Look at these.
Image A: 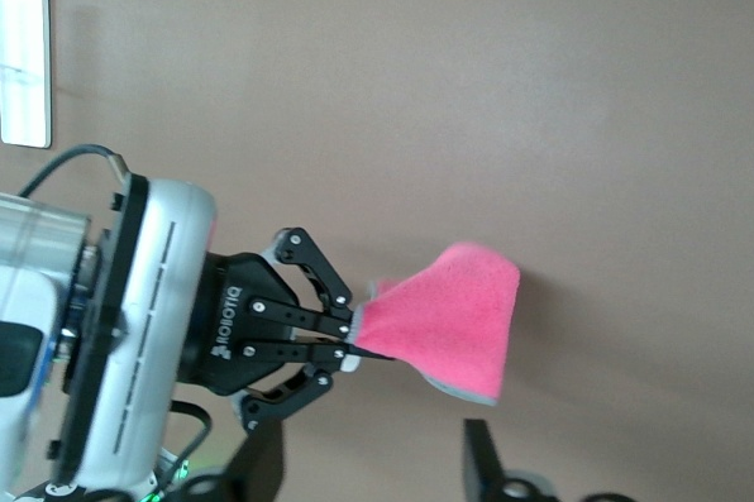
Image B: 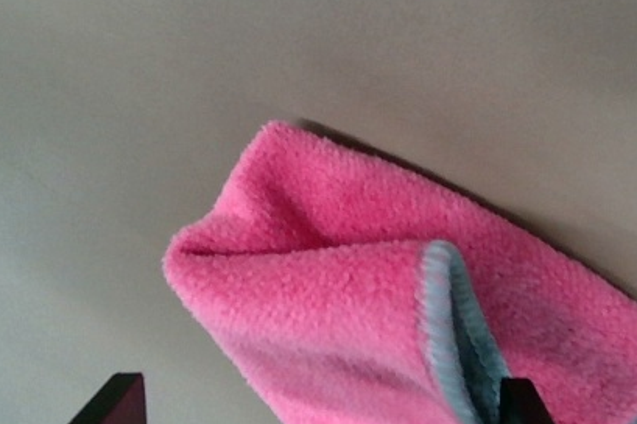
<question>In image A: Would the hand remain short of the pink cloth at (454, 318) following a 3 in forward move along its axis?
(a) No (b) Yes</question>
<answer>b</answer>
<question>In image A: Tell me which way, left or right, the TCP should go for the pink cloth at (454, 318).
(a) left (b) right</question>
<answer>b</answer>
